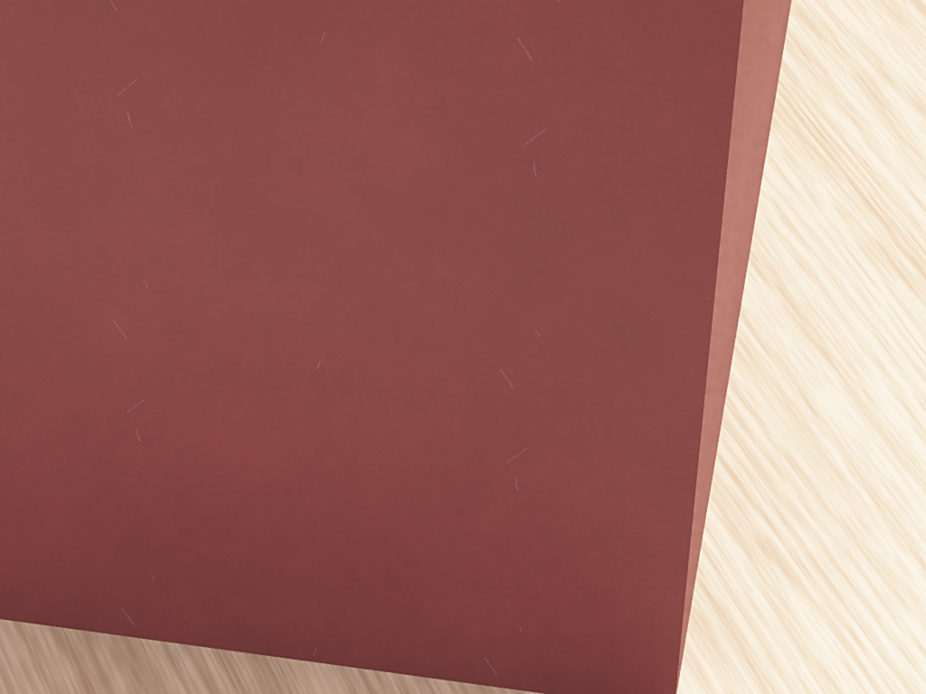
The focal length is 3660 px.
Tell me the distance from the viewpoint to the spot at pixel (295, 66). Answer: That's 0.604 m.
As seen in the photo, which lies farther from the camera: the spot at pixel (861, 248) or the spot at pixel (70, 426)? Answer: The spot at pixel (861, 248).
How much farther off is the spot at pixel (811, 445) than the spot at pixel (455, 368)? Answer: Estimated 0.104 m.
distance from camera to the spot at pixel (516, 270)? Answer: 0.622 m.
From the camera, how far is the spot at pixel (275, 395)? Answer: About 0.648 m from the camera.
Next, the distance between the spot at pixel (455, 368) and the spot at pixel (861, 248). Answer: ~0.182 m
